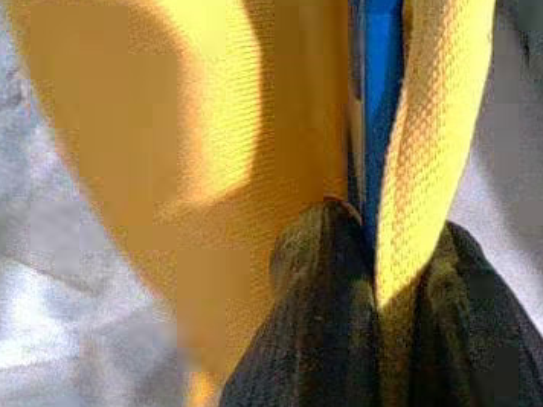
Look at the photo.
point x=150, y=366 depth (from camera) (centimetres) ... 77.2
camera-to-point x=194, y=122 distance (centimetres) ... 10.8
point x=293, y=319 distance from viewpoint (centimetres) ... 6.5
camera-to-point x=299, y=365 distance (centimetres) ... 6.1
